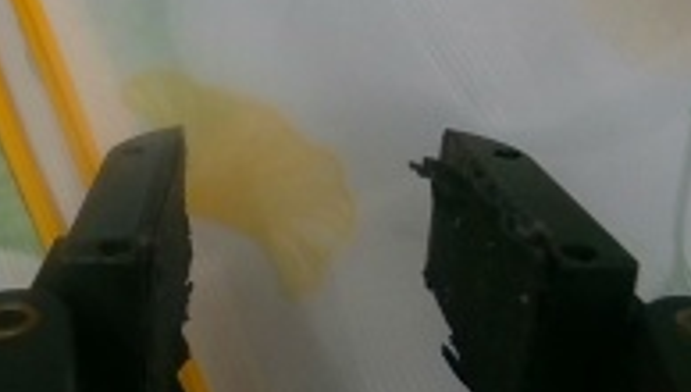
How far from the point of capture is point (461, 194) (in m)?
0.100

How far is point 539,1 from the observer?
0.169 metres

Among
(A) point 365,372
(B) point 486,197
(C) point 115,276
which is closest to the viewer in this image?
(C) point 115,276

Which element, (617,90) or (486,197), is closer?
(486,197)

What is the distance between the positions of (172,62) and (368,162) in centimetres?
4.4

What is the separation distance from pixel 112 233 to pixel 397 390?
8.1 cm

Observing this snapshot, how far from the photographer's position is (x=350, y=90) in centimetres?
15.9

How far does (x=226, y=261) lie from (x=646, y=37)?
99 millimetres

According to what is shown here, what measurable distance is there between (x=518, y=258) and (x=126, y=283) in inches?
1.54

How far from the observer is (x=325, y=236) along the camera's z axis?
5.85 inches

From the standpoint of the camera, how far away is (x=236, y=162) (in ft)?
0.491

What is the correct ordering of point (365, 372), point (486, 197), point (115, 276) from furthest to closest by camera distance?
1. point (365, 372)
2. point (486, 197)
3. point (115, 276)

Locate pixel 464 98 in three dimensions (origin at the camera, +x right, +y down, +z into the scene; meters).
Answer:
(0.024, -0.020, 0.162)

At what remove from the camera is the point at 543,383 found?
78 mm

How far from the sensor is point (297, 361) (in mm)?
141

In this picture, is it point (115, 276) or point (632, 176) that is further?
point (632, 176)

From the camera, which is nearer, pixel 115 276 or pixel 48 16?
pixel 115 276

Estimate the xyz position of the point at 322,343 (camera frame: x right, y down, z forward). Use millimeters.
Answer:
(-5, 27, 143)

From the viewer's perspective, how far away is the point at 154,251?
7.7 centimetres

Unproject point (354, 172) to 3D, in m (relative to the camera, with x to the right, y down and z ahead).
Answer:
(0.001, -0.005, 0.153)

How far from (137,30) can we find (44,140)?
0.030m

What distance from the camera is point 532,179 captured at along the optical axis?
0.093m

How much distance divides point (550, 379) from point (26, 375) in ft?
0.159
